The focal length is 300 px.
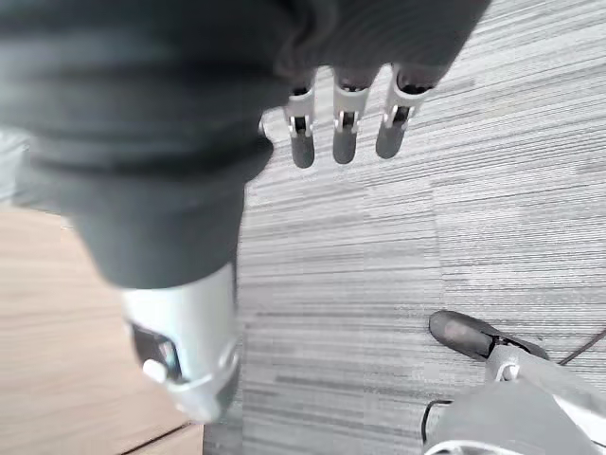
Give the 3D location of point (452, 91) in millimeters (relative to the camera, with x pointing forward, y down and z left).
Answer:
(657, -329, -358)

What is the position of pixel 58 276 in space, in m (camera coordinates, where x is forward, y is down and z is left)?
(0.530, 0.061, 0.407)

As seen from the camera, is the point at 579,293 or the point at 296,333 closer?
the point at 579,293

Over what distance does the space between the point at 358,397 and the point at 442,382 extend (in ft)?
0.559

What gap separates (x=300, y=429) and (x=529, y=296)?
53.9 centimetres

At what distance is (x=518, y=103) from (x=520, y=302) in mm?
392

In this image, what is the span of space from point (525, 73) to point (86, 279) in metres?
0.955

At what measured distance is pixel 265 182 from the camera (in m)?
0.832

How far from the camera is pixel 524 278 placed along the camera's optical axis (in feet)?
1.805

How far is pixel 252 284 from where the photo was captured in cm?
79.3

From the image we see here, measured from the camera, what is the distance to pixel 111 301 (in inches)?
23.68

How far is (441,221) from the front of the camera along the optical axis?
2.044 ft

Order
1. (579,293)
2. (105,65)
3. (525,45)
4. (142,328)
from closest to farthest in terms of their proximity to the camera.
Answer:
(105,65)
(142,328)
(579,293)
(525,45)

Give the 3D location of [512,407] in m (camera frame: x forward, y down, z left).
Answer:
(0.211, 0.117, -0.158)

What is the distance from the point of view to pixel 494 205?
1.929 feet

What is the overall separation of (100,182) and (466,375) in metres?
0.680

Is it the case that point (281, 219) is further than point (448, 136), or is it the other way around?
point (281, 219)

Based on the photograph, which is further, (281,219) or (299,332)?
(281,219)

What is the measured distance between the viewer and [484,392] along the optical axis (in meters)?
0.238

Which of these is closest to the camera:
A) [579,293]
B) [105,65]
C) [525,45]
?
[105,65]

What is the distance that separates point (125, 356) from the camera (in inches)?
24.10

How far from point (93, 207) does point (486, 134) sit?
74.1 centimetres

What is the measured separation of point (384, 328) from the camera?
63.6 cm
